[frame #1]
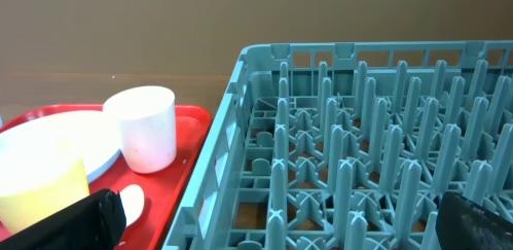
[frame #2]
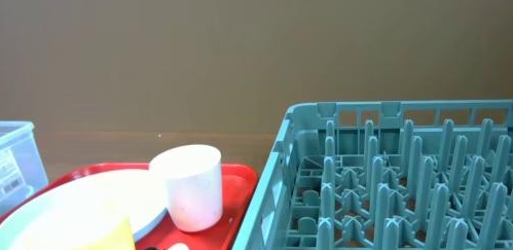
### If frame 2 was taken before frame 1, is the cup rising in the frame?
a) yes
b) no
a

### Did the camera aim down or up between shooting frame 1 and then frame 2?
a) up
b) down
a

